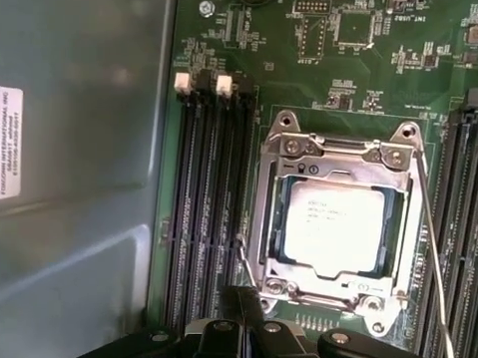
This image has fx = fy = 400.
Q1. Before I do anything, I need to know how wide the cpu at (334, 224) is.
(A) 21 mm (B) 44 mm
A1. (B) 44 mm

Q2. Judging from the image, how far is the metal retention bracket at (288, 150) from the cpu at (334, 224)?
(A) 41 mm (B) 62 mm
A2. (A) 41 mm

